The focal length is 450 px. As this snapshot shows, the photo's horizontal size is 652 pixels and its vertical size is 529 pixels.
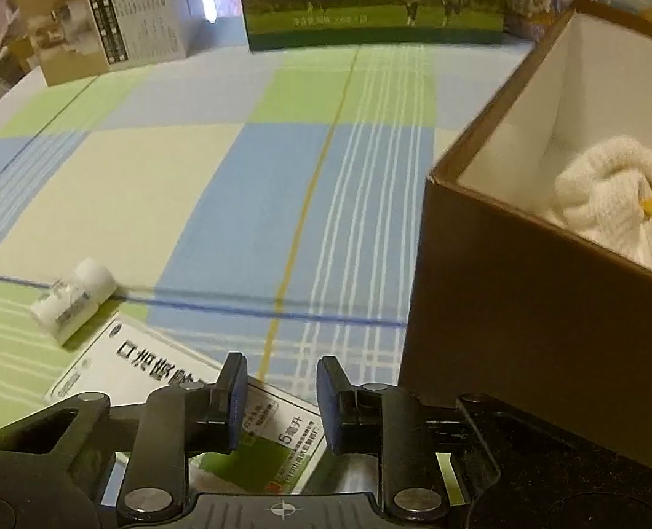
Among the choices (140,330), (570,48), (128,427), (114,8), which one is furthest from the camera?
(114,8)

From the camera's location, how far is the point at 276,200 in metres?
0.283

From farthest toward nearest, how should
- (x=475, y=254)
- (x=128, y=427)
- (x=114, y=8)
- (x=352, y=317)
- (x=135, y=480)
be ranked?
(x=114, y=8) > (x=352, y=317) > (x=475, y=254) > (x=128, y=427) > (x=135, y=480)

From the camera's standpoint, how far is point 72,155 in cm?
34.0

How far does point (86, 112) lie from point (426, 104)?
1.047 feet

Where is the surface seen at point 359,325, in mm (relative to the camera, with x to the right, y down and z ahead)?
(16, 29, 220)

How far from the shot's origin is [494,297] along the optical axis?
0.111m

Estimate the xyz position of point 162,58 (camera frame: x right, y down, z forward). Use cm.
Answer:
(-17.6, -22.7, 44.7)

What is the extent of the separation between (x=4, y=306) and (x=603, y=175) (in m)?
0.339

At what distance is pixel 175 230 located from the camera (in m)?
0.271

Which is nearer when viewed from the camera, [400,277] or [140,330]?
[140,330]

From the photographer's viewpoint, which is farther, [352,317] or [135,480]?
[352,317]

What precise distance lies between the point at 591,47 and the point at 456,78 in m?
0.155

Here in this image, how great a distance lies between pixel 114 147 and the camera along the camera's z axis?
342 mm

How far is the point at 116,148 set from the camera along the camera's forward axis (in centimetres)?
33.9

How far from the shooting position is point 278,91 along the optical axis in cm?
38.0

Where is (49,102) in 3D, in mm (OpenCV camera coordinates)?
(-302, -181, 420)

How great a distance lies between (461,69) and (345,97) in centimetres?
12.7

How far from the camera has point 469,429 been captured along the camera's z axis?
83 millimetres

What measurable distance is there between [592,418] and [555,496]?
7.2 centimetres

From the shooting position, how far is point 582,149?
297 mm

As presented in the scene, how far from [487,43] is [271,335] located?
40.0 cm

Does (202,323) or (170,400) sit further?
(202,323)
